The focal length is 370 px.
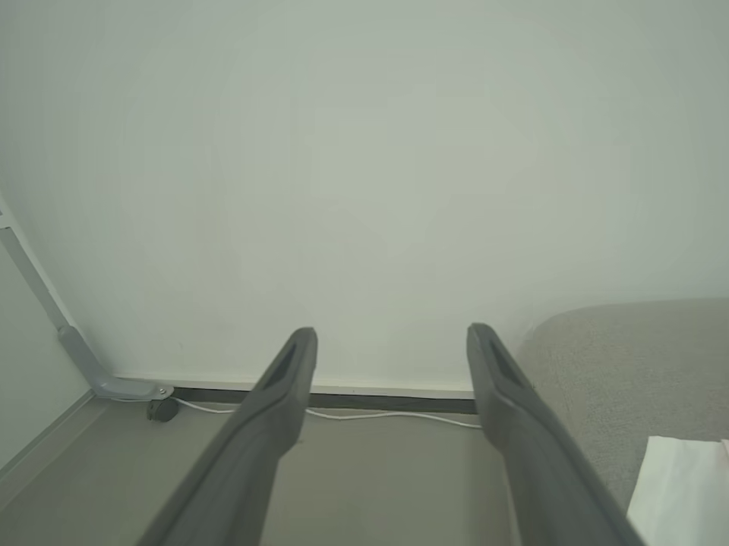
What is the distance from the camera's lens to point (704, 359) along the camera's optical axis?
31.4cm

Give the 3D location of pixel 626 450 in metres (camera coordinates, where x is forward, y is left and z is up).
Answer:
(0.264, -0.202, -0.137)

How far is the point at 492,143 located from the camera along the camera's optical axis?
1.752ft

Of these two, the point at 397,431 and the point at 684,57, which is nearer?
the point at 684,57

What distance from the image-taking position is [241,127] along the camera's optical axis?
0.613m

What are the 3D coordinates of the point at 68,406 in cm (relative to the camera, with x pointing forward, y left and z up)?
(88.4, 69.9, -31.7)

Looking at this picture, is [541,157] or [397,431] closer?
[541,157]

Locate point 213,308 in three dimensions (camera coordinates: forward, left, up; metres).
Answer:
(0.806, 0.319, -0.075)

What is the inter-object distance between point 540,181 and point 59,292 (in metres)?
1.032

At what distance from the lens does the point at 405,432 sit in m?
0.760

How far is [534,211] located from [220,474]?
587 mm

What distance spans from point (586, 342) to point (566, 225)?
23.1cm

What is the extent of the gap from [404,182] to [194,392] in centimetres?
73.8

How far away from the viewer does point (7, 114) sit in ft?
2.285

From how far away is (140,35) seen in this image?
58.4 centimetres

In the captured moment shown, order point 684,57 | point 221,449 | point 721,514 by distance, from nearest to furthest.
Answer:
point 221,449 → point 721,514 → point 684,57

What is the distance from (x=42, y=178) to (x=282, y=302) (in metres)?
0.508

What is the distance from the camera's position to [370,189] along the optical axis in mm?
608

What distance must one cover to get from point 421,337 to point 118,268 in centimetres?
64.8

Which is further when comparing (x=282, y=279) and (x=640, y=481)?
(x=282, y=279)

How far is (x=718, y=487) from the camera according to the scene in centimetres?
21.2

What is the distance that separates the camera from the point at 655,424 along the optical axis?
0.272 metres

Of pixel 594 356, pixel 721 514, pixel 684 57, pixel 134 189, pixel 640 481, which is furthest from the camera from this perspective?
pixel 134 189
